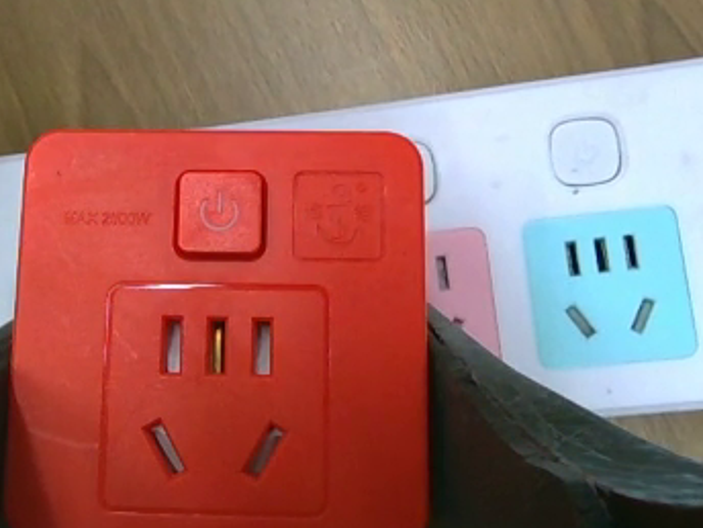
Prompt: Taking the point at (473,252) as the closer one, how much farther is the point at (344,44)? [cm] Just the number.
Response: 3.4

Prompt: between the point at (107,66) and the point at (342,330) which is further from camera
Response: point at (107,66)

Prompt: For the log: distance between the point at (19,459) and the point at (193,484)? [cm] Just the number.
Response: 2.4

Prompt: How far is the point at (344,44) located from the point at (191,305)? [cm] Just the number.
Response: 13.1

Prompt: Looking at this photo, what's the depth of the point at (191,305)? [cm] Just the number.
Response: 11.2

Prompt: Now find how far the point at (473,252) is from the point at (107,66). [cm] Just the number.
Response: 11.9

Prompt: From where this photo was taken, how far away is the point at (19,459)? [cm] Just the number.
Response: 10.8

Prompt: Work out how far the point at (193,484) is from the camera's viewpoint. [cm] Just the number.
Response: 10.9

